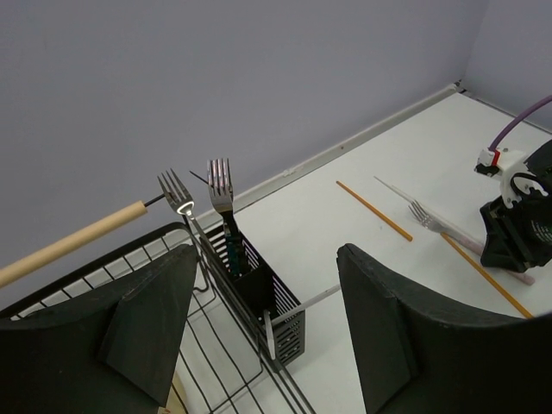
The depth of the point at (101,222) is 39 cm.
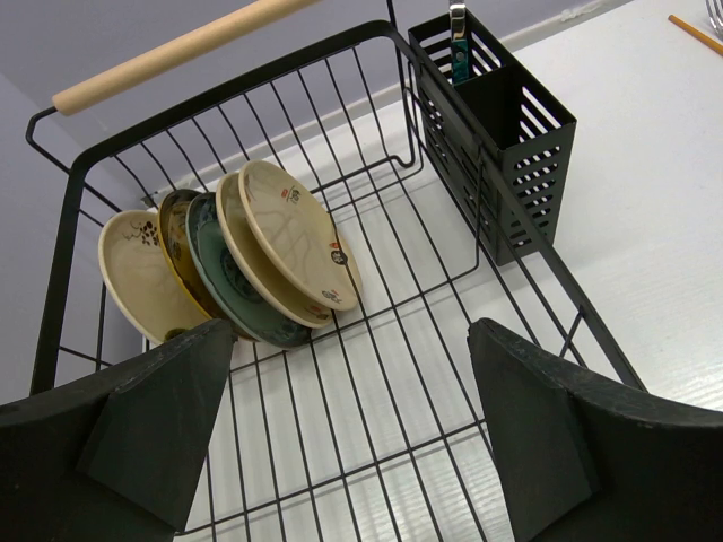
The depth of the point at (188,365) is 12 cm.
